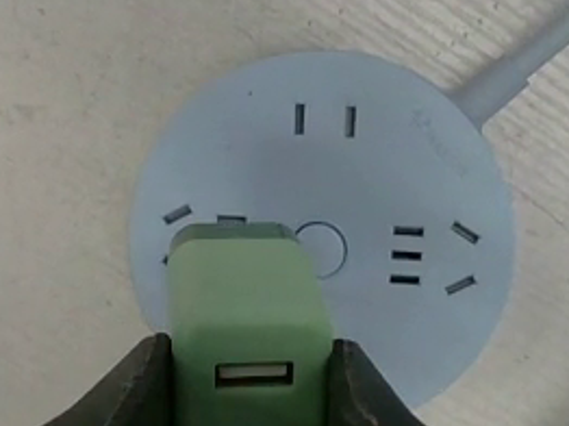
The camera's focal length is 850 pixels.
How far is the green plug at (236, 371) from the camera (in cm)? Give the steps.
Real span ≈ 2.4 cm
Edge pixels: (174, 374), (324, 368)
Span in pixels = √((324 - 174)² + (374 - 368)²) = 150 px
Distance = focal length × real span / span in pixels = 850 × 2.4 / 150 = 13.6 cm
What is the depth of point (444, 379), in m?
0.224
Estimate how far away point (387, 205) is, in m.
0.216
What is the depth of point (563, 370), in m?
0.250
